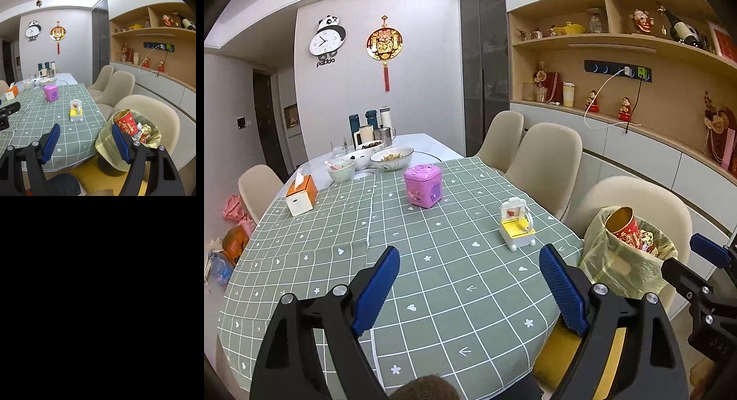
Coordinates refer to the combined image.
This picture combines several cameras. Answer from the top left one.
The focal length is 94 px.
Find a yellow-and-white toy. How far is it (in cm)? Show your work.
Location: (76, 111)
Edge pixels: (75, 99), (76, 120)
Size in the image = √((76 - 75)² + (120 - 99)²) = 21 px
True size ≈ 9.9 cm
Distance from the camera = focal length · true size / size in the image = 94 · 9.9 / 21 = 44.3 cm
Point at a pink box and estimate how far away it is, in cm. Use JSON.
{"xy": [51, 93], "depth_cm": 54.4}
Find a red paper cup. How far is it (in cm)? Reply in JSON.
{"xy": [126, 123], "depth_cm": 28.3}
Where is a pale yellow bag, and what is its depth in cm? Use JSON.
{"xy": [108, 145], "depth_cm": 28.2}
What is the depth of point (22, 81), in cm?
116.6
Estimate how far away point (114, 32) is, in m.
1.176
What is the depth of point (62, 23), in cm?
156.4
